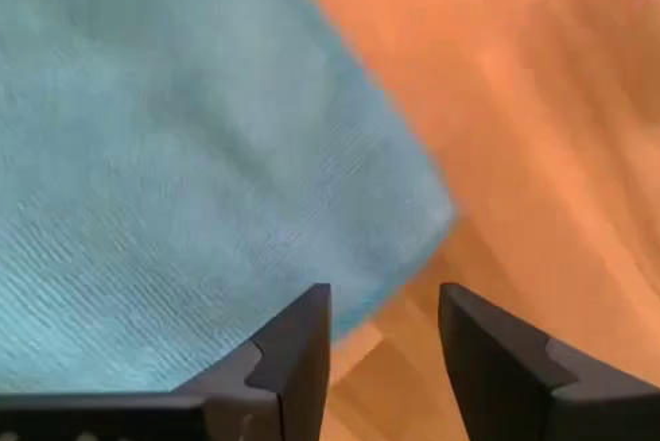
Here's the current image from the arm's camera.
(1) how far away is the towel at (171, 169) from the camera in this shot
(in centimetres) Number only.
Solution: 13.1
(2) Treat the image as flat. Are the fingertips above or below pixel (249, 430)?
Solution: above
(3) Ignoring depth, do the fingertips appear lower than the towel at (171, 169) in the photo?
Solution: yes
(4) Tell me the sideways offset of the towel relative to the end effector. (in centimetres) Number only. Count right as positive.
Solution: -6.2
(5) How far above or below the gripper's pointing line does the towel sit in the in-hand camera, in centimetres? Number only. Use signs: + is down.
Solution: -2.6
